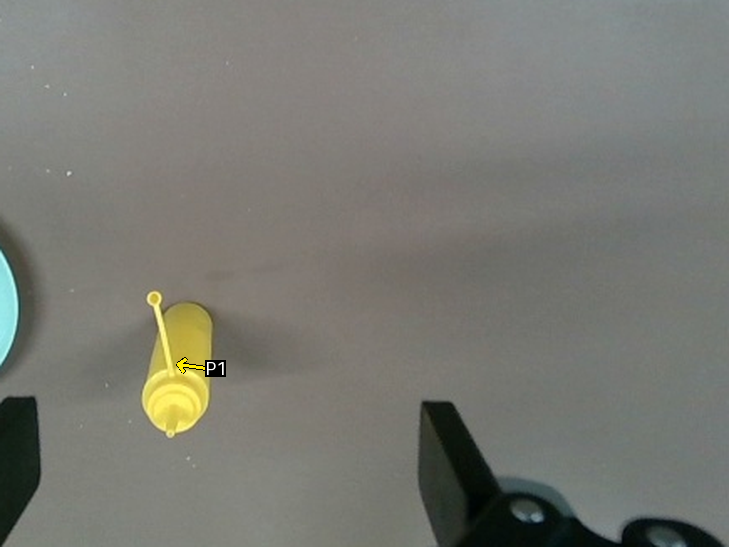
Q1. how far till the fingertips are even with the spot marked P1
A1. 11.6 inches.

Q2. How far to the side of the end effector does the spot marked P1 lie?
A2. 2.3 inches to the left.

